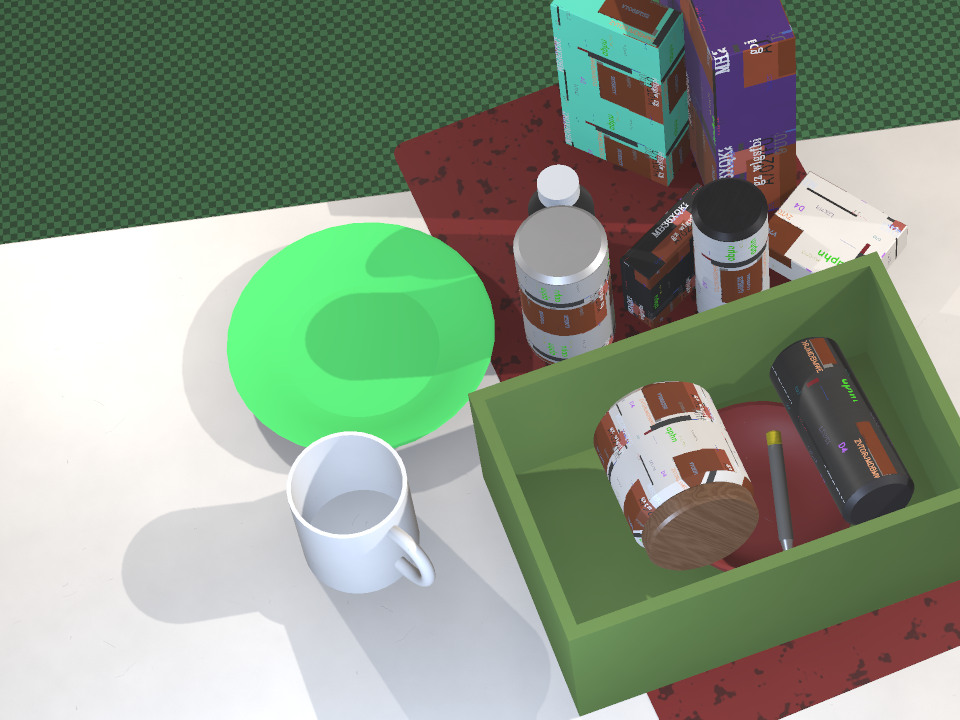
The distance between the camera and the pen at (780, 489) comes out to 2.21 metres.
The distance between the camera and the mug at (356, 514) comes out to 2.29 metres.
The distance between the camera and the box at (741, 92) comes out to 2.25 metres.
The distance between the camera and the plate at (361, 335) comes out to 2.36 metres.
